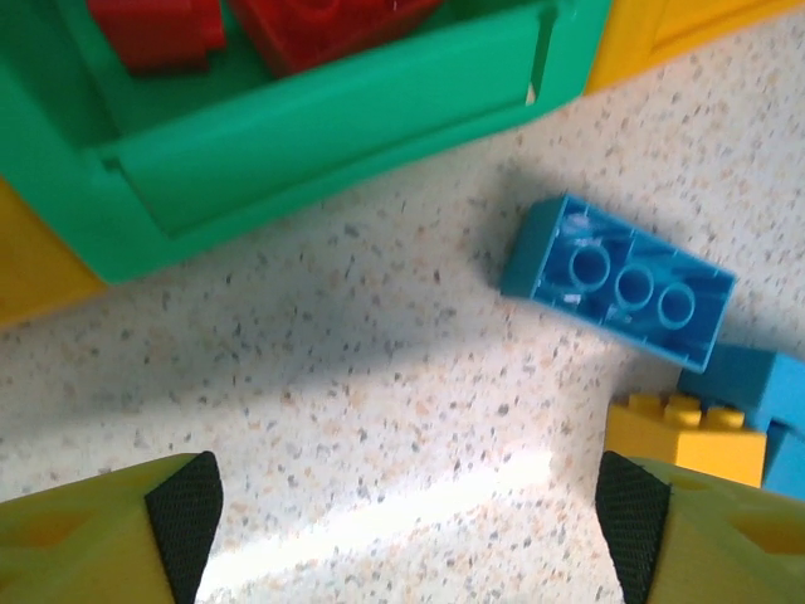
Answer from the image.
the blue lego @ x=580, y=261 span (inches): 2.6
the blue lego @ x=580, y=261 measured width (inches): 1.2
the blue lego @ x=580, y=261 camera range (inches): 5.6
